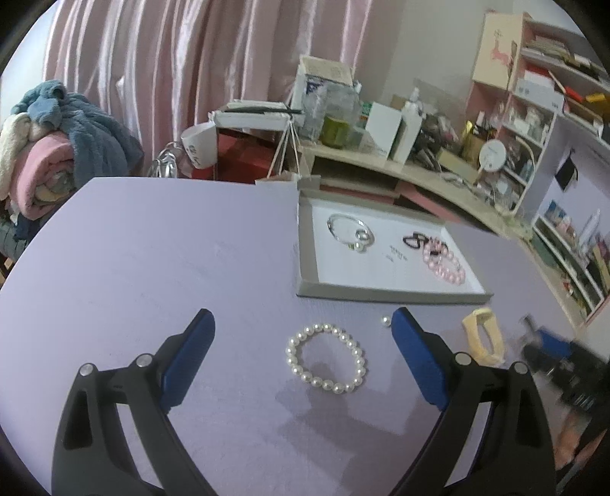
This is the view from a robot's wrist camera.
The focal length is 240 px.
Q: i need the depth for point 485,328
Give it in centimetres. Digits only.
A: 24.3
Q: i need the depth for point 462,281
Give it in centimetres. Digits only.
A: 30.2
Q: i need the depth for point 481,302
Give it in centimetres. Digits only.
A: 27.2
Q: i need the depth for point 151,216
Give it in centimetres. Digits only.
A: 28.3
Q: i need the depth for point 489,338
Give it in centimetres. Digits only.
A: 23.0
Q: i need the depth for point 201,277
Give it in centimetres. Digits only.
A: 22.9
